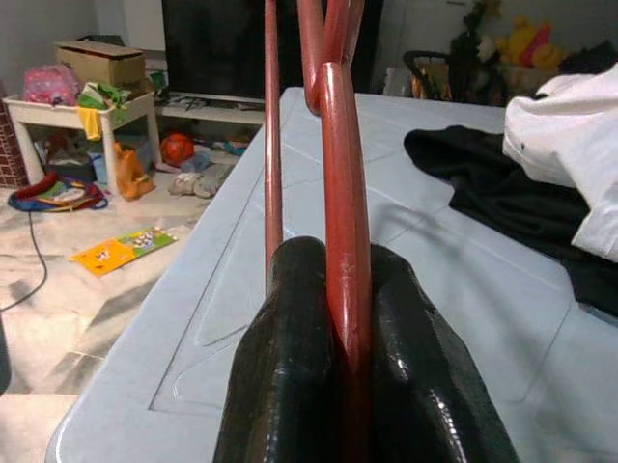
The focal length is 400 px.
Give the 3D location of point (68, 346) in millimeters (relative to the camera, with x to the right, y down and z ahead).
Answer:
(-659, 307, 1054)

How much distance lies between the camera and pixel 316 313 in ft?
0.211

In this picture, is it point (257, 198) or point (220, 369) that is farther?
point (257, 198)

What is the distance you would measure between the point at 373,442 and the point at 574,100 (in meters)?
0.309

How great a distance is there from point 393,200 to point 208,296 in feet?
0.620

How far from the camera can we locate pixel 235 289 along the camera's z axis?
0.211 metres

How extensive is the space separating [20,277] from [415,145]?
4.567 feet

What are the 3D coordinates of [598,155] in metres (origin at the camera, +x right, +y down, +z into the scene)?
(0.172, -0.047, 0.239)

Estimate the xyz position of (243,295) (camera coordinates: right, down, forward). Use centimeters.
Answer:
(-3.7, 3.3, 20.7)

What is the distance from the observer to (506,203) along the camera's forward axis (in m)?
0.293

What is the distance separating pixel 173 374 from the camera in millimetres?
160

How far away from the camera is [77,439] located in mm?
134

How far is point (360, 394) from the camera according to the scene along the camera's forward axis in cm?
6.1

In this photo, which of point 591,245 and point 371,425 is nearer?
point 371,425

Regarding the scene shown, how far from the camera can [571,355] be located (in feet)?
0.629

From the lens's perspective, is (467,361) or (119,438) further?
(119,438)

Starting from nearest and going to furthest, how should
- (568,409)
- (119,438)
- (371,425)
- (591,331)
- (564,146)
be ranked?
(371,425)
(119,438)
(568,409)
(591,331)
(564,146)

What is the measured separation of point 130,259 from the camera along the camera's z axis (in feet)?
4.620

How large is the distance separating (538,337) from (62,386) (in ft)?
3.572

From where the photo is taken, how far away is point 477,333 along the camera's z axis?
198 mm

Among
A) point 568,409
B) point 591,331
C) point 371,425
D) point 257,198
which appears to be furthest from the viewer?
point 257,198

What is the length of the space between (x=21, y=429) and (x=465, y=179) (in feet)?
3.395

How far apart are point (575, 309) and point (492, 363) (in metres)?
0.079
